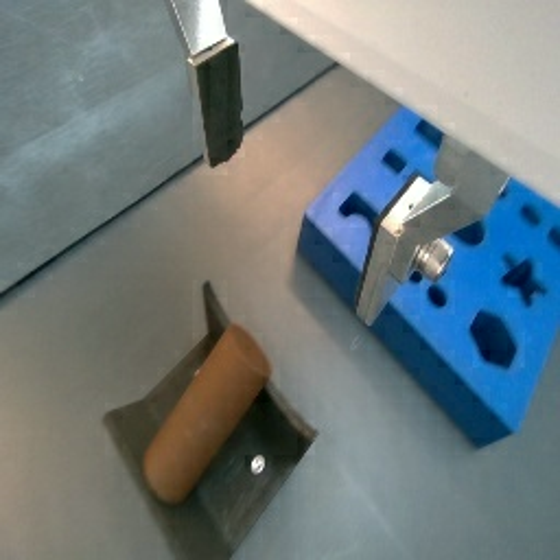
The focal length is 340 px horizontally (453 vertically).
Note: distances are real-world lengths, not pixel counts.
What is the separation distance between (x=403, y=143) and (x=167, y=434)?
13.28 inches

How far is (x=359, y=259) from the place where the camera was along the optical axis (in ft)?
1.056

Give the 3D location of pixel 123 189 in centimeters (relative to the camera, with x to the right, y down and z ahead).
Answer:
(-16.3, -7.4, 37.0)

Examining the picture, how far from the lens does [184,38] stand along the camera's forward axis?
137 mm

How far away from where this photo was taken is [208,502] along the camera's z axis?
26.8 cm

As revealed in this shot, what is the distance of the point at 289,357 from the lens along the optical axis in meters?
0.330

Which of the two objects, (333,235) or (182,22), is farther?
(333,235)

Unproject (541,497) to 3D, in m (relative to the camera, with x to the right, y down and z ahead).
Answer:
(0.238, 0.146, 0.302)

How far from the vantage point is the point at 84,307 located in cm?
32.8

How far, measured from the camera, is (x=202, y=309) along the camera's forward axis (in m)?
0.340

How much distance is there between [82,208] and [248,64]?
0.243m

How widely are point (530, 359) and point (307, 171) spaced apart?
0.273 m

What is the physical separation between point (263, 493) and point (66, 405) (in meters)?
0.178

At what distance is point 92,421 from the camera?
290 mm

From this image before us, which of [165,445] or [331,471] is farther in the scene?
[331,471]

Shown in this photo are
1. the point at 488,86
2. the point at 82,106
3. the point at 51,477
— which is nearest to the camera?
the point at 488,86

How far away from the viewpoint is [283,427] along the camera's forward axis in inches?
10.48

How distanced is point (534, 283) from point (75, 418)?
1.441 feet

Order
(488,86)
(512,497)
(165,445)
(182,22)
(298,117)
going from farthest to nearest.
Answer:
1. (298,117)
2. (512,497)
3. (165,445)
4. (182,22)
5. (488,86)

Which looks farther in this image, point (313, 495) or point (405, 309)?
point (405, 309)

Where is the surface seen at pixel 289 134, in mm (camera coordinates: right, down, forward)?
(21, -144, 451)

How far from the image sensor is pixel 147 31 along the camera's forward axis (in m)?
0.371

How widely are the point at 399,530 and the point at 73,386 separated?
294 mm
